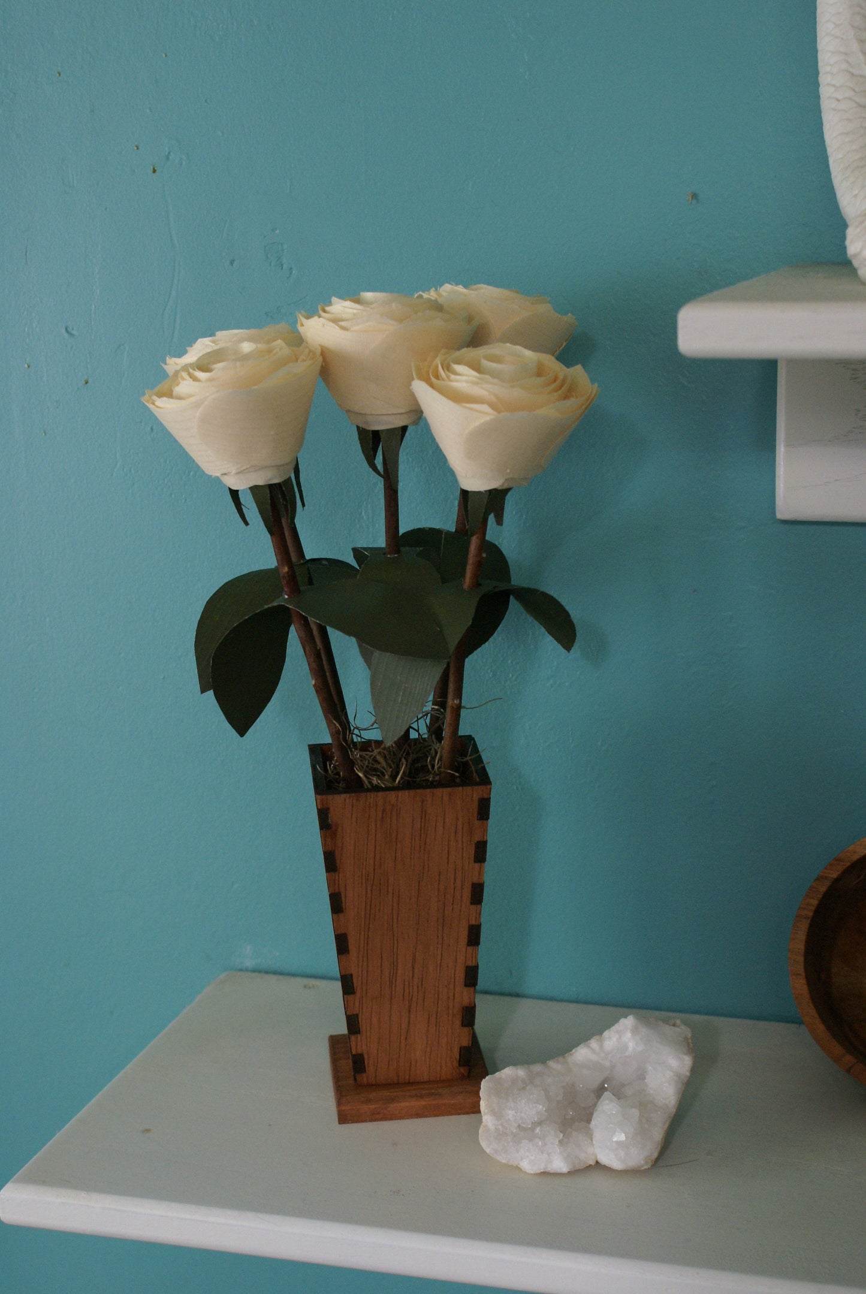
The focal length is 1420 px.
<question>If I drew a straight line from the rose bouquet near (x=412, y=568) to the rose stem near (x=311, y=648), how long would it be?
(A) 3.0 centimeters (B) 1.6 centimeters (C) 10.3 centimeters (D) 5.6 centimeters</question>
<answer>D</answer>
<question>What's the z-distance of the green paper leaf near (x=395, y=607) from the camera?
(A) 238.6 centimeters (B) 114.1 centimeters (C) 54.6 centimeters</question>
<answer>C</answer>
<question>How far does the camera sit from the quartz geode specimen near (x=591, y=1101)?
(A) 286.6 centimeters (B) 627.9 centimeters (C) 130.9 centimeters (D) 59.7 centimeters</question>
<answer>D</answer>
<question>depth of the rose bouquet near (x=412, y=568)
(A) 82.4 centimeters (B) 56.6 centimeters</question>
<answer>B</answer>
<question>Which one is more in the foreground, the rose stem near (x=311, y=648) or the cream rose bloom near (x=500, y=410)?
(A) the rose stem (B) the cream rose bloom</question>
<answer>B</answer>
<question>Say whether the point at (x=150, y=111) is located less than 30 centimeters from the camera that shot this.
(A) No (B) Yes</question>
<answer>A</answer>
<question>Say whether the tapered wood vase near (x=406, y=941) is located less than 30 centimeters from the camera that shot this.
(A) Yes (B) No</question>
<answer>B</answer>
